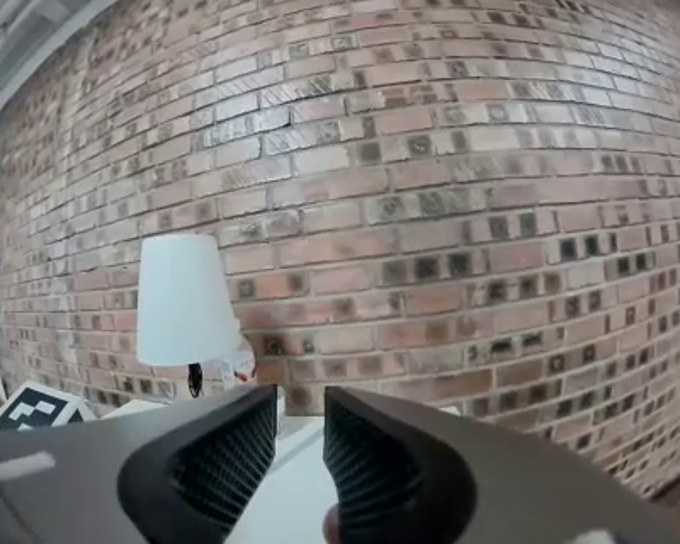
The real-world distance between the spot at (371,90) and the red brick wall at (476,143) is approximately 24 centimetres.
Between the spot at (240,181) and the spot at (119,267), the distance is 41 centimetres.
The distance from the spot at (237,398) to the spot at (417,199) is 46 centimetres.
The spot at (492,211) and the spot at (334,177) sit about 31 centimetres from each other.
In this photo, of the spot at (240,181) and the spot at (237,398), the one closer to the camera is the spot at (237,398).
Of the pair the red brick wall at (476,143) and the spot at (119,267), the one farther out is the spot at (119,267).
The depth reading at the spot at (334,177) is 48 centimetres.
